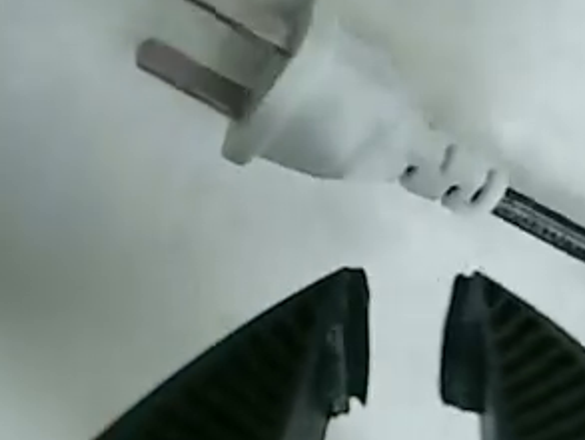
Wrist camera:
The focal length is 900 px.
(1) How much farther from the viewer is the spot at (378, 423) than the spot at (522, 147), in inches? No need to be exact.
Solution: approximately 2 inches
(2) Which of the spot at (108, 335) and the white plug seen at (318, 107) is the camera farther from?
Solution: the spot at (108, 335)
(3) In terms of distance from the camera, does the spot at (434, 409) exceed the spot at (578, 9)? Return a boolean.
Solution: true
